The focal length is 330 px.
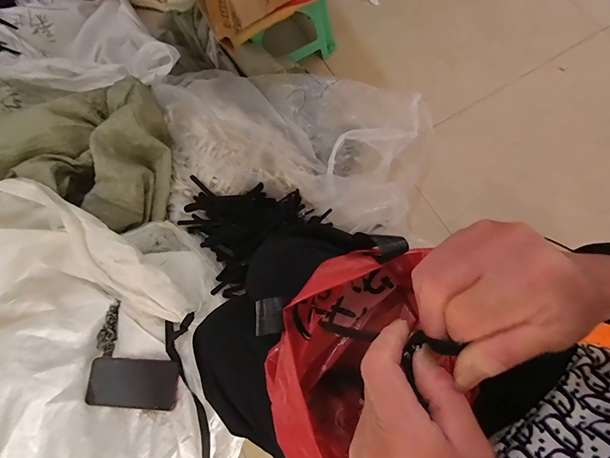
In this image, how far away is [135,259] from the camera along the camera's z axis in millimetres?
576

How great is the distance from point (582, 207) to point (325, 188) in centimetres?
57.1

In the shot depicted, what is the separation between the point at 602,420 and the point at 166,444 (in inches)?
22.56

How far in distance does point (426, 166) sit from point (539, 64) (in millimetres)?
393

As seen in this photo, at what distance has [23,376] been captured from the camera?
1.771 ft

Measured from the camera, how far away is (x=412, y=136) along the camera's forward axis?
700 millimetres

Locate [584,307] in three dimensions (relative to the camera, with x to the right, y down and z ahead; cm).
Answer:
(11.9, 3.4, 14.2)

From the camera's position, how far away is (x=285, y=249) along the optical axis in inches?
15.66

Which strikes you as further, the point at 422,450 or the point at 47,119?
the point at 47,119

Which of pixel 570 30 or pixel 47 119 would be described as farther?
pixel 570 30

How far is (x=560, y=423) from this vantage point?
0.924 ft

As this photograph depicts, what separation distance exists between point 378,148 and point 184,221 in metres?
0.445

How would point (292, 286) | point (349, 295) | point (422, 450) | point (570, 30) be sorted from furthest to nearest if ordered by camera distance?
point (570, 30) → point (292, 286) → point (349, 295) → point (422, 450)

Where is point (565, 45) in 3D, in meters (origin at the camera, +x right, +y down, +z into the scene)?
(0.654, -0.461, 0.839)

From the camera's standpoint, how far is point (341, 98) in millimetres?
730

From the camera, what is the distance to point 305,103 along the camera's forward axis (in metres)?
0.727

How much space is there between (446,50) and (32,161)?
3.171ft

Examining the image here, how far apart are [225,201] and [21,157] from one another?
37.9 cm

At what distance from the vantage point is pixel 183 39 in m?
0.917

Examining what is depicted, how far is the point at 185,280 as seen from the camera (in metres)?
0.658

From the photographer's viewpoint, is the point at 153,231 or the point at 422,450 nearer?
the point at 422,450

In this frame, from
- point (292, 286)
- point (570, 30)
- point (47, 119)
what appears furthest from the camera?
point (570, 30)

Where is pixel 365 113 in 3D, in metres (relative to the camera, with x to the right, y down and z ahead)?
(0.134, -0.255, 0.737)
